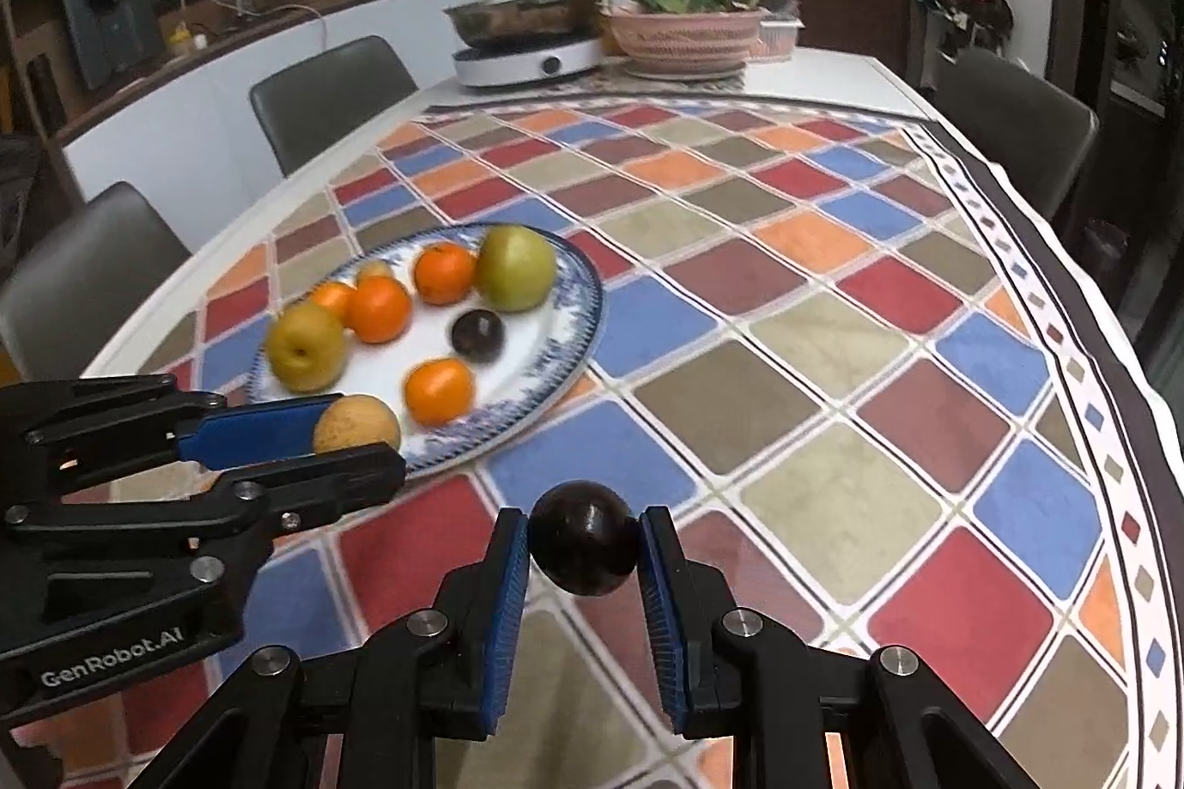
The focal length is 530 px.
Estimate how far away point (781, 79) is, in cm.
65.7
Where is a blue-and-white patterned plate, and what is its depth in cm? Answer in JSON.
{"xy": [548, 342], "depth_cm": 26.8}
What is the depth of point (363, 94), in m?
0.854
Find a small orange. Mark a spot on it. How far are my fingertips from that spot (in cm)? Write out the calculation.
Where the fingertips would meet: at (586, 527), depth ≈ 12.9 cm
Small orange: at (438, 388), depth ≈ 23.3 cm
Forward = object depth − fingertip depth = 23.3 − 12.9 = 10.4 cm
Right of the fingertips ≈ -6.6 cm
Down from the fingertips ≈ -3.3 cm
Total distance = √(forward² + right² + down²) = √(10.4² + (-6.6)² + (-3.3)²) = 12.8 cm
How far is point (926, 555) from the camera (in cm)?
16.9
